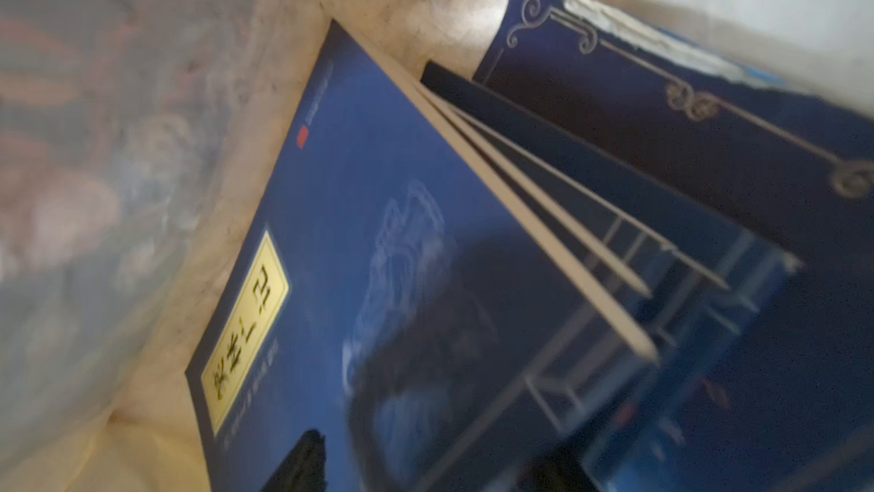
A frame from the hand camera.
which way to nudge the arm for the yellow title label @ (249, 328), left or right
left
How far in front of the end effector tip, along its axis, is the yellow title label @ (249, 328) (meters)? Just the number.
0.059
